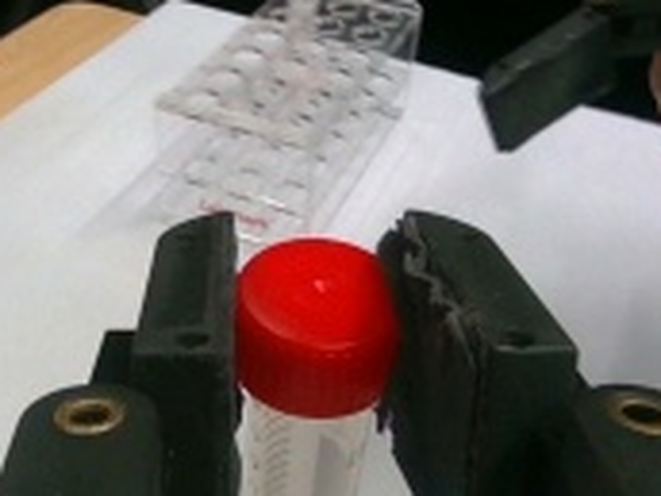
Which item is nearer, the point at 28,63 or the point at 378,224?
the point at 378,224

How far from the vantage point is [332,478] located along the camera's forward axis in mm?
101

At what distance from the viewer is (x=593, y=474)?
6.8 cm

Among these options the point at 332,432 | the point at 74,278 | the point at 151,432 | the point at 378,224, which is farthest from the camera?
the point at 378,224

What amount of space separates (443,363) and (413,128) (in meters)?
0.439

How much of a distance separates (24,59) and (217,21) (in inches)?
5.55

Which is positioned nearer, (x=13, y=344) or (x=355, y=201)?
(x=13, y=344)

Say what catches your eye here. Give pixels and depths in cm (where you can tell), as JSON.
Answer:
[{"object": "red-capped tube", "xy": [313, 432], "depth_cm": 9.4}, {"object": "clear rack", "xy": [290, 101]}]

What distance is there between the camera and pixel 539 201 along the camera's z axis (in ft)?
1.522

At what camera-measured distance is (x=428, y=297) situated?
0.087 m

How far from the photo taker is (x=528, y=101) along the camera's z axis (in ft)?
0.826

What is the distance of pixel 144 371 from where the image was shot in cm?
7.4

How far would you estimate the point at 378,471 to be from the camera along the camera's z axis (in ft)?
1.071

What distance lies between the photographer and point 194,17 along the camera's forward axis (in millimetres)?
601

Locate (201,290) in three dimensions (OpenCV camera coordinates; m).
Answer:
(-0.013, 0.004, 0.084)

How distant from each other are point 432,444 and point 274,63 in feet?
1.171

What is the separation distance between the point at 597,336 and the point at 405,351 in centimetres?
32.0

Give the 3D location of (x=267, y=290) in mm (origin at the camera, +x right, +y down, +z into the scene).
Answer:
(-7, 5, 90)
